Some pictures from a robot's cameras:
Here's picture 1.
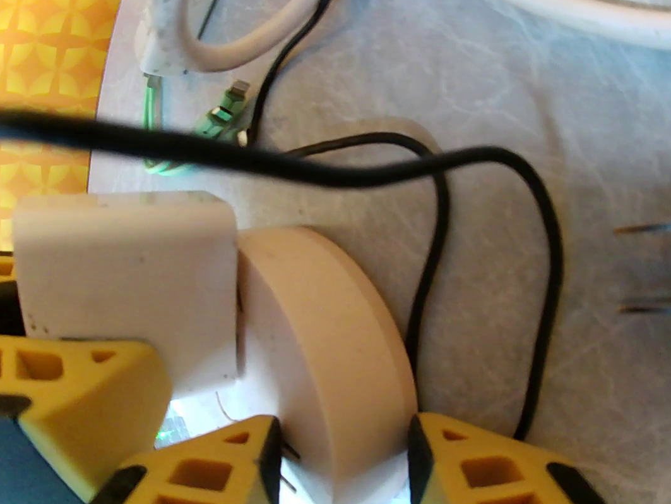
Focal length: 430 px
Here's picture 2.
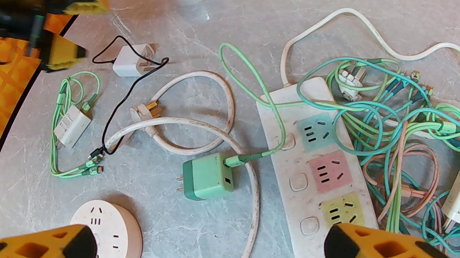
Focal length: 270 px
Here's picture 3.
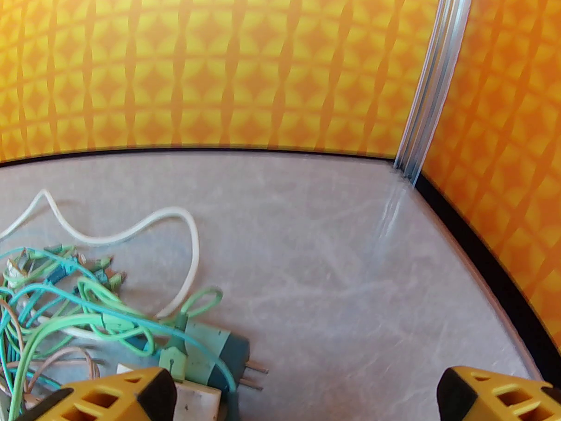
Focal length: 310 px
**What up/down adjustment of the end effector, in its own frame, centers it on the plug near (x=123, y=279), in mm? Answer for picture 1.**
up by 37

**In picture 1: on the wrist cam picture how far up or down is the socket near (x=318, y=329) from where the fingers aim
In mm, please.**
up by 22

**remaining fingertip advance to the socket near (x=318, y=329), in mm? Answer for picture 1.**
7

